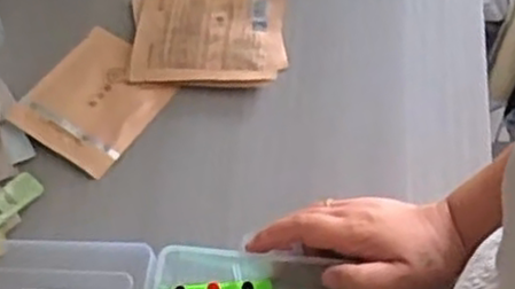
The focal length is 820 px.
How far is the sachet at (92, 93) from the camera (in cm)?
70.6
